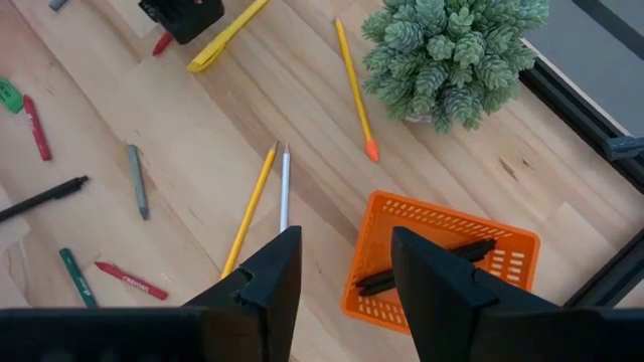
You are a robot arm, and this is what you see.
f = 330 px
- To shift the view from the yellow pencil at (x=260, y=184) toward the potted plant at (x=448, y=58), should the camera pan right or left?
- Right
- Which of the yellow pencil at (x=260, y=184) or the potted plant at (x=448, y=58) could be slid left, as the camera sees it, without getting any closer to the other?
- The yellow pencil
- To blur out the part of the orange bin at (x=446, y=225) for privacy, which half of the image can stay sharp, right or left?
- Left
